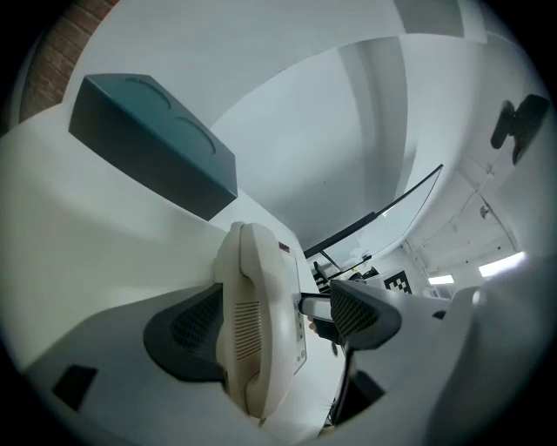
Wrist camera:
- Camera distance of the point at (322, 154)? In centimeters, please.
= 56.3
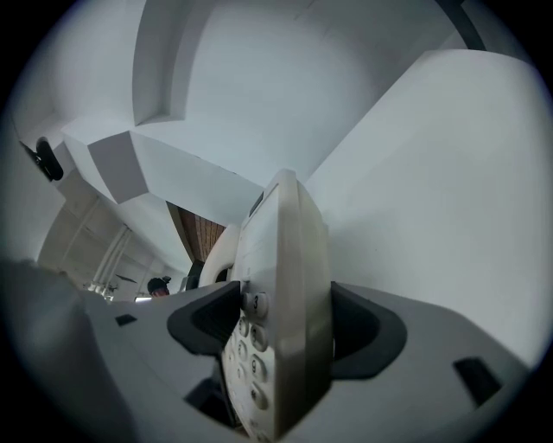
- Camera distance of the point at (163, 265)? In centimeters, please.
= 344.9
